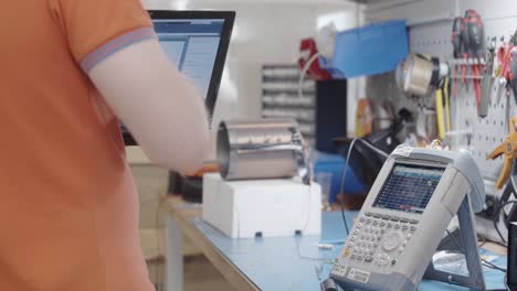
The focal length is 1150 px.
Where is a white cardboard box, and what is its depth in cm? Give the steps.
Location: (262, 207)
Edge pixels: (203, 203), (320, 212)
Apparent size = √((320 - 203)² + (212 - 203)²) = 117 px
Actual size ≈ 32.0 cm
Distance from the camera = focal length × actual size / apparent size = 1150 × 32.0 / 117 = 314.5 cm
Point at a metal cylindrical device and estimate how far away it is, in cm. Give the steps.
Location: (261, 150)
Edge pixels: (218, 148), (305, 152)
Apparent size = √((305 - 218)² + (152 - 148)²) = 87 px
Actual size ≈ 24.8 cm
Distance from the camera = focal length × actual size / apparent size = 1150 × 24.8 / 87 = 327.8 cm
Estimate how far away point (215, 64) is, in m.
2.40
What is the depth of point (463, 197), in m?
2.45
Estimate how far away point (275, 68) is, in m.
4.52
